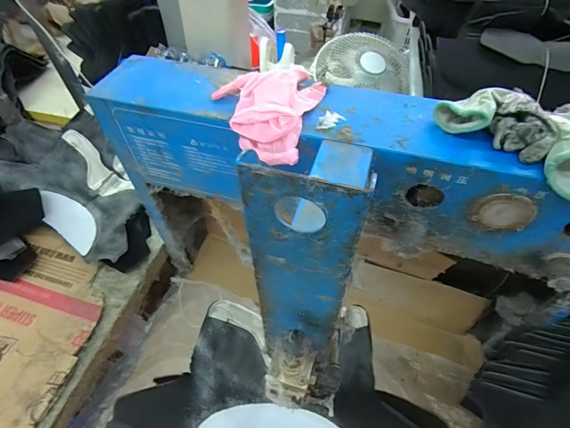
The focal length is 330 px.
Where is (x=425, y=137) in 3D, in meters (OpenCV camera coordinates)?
(0.150, -0.082, 0.358)

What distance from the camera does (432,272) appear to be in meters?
0.58

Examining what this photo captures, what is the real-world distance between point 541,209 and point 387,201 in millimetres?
152

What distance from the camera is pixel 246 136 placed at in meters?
0.37

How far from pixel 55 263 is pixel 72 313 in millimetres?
138

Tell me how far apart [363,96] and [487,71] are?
0.992 ft

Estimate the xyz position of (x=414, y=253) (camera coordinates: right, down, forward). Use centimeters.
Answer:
(15.5, 4.8, 40.1)

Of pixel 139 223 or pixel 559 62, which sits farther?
pixel 139 223

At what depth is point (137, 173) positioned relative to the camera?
514mm

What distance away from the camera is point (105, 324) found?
59.4cm

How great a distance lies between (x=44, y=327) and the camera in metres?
0.59

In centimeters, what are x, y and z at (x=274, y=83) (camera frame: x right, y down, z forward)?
(-1.2, -14.9, 38.4)

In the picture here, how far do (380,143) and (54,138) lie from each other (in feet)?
2.29

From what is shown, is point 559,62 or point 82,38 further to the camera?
point 82,38

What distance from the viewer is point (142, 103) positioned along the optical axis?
411 millimetres

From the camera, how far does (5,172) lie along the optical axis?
0.71 meters

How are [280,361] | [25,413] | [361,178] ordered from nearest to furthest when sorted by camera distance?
1. [280,361]
2. [361,178]
3. [25,413]

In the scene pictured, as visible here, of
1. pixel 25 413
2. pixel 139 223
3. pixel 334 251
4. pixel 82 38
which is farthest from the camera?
pixel 82 38

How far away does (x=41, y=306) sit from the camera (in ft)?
2.04

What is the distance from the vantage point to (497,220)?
1.206ft

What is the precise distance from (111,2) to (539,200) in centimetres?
105.3

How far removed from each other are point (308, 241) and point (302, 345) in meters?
0.10
